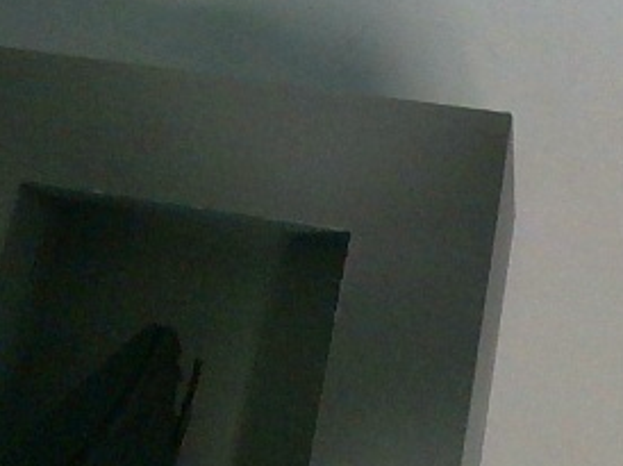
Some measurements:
Input: Can the camera see the square-recess cube right now? Return a boolean.
Output: True
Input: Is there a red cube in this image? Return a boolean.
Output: False
Input: Any idea how far the spot at <444, 132> is from the spot at <96, 435>? In cm, please.
Output: 6.1 centimeters
